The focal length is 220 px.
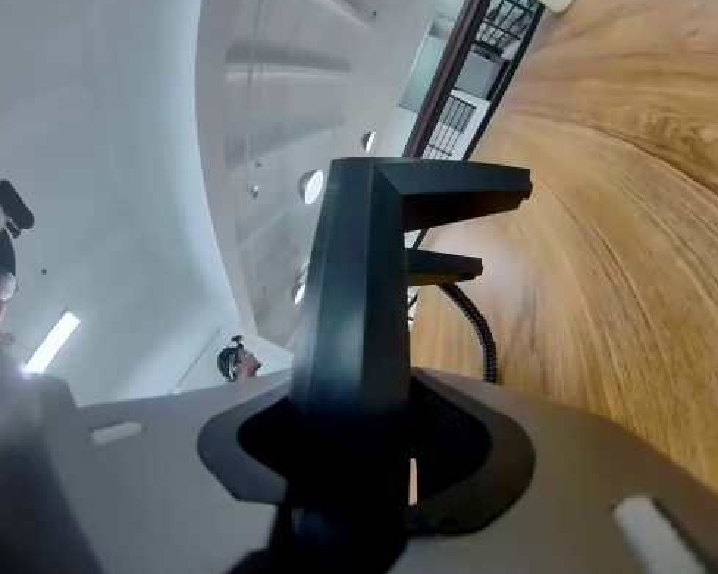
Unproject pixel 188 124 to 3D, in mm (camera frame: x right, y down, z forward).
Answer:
(-1010, -912, 899)

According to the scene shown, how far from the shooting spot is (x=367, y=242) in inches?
3.65

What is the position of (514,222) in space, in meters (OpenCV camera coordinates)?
(0.226, -0.089, 0.270)

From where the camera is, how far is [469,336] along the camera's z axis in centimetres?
29.0

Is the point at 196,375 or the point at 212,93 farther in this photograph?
the point at 196,375

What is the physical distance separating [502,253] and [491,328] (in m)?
0.112

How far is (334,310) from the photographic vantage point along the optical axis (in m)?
0.086

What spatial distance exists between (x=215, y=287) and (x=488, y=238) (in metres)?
2.659

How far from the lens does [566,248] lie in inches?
6.44

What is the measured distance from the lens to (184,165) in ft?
3.694

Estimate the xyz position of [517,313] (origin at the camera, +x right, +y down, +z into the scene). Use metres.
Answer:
(0.171, 0.032, 0.210)

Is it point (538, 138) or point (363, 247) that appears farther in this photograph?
point (538, 138)

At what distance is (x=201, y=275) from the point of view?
217.3 centimetres

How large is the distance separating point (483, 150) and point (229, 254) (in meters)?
2.084

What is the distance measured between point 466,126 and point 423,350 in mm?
6678

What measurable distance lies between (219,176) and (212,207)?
0.766ft

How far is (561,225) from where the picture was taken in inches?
6.91

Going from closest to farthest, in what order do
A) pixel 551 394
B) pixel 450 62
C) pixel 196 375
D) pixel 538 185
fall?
pixel 551 394, pixel 538 185, pixel 450 62, pixel 196 375

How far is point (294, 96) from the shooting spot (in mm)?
3125

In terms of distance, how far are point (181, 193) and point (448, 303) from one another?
1.908 meters

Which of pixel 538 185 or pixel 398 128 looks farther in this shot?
pixel 398 128

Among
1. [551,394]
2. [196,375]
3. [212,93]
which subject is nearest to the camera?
[551,394]

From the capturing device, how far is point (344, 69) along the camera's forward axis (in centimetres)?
373.7
